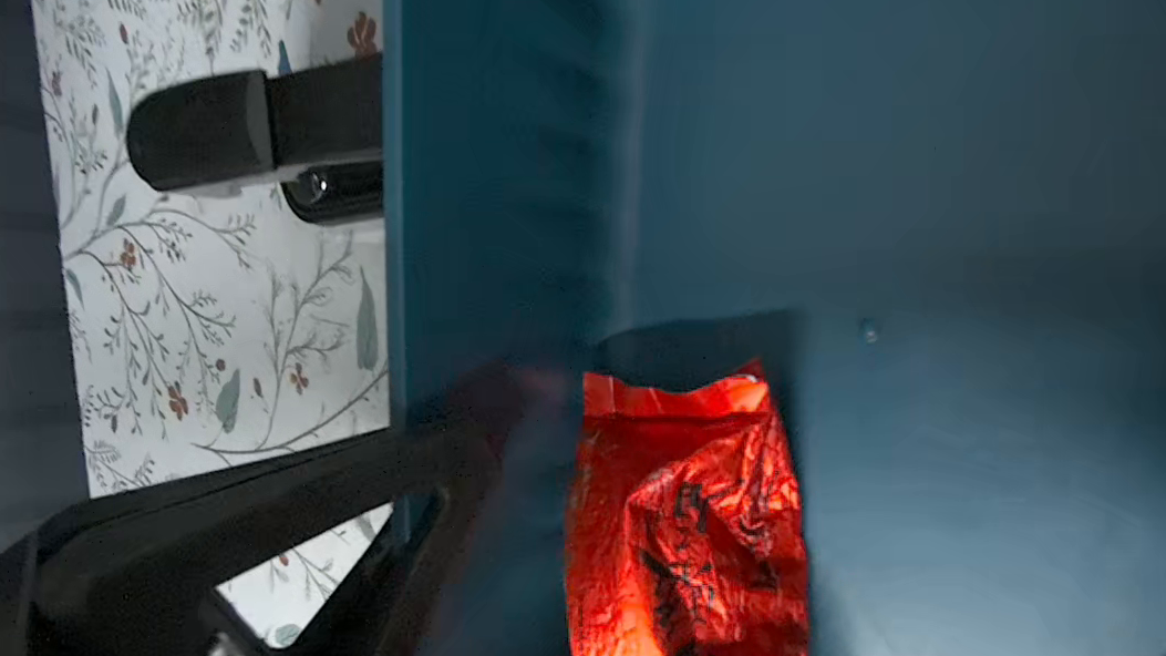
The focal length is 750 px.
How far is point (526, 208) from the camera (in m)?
0.18
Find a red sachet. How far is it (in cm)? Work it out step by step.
Position in the image: (691, 628)
Edges: (569, 604), (807, 599)
Size in pixels = sqrt((807 - 569)^2 + (604 - 599)^2) = 238 px
Real size: about 5.7 cm
Depth = focal length * real size / size in pixels = 750 * 5.7 / 238 = 18.0 cm
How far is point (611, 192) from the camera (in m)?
0.20
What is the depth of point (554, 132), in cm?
18.0
